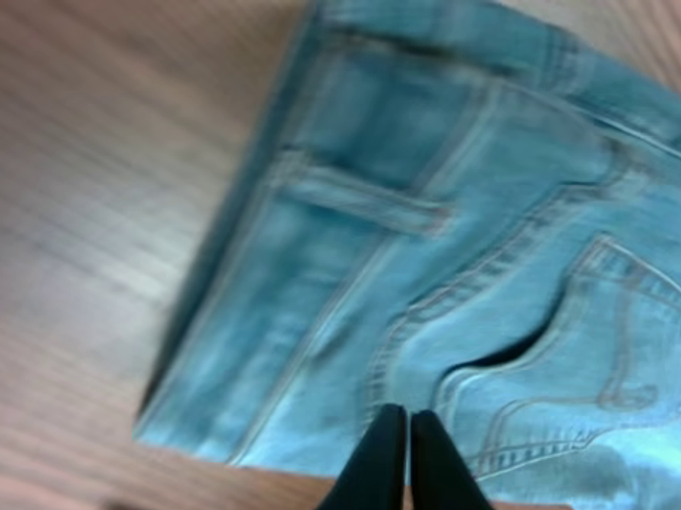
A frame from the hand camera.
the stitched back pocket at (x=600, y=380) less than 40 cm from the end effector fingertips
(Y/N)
Y.

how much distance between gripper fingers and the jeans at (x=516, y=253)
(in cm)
13.4 cm.

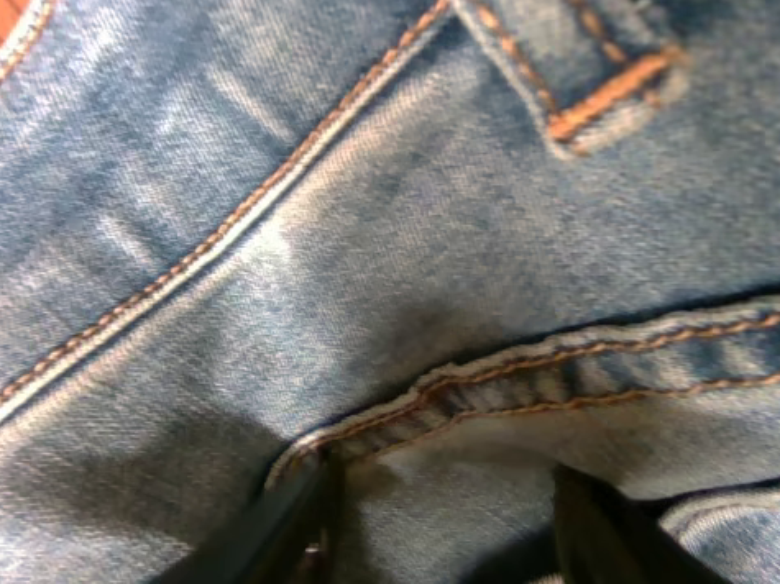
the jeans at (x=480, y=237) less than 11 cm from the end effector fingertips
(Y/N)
Y.

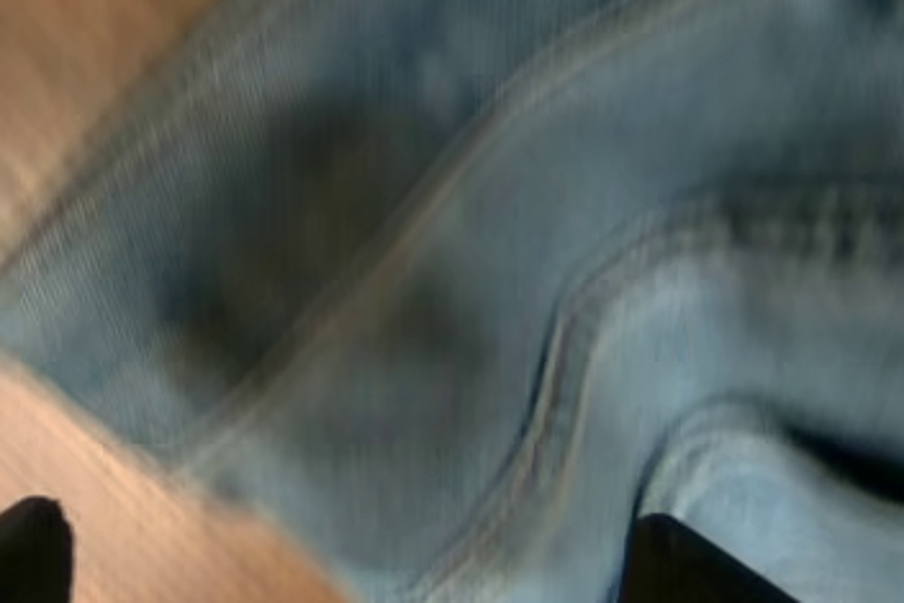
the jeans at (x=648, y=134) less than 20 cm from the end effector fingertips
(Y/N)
Y.

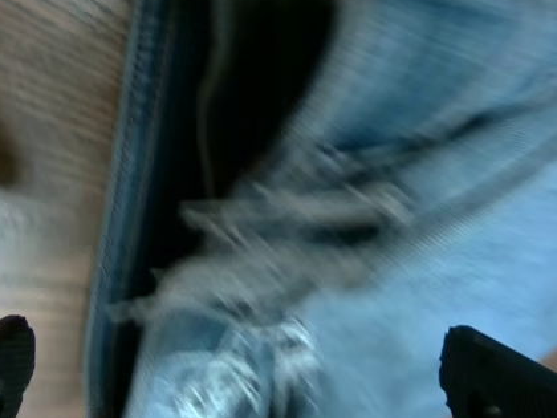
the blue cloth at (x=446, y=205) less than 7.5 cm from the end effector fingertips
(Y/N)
N.

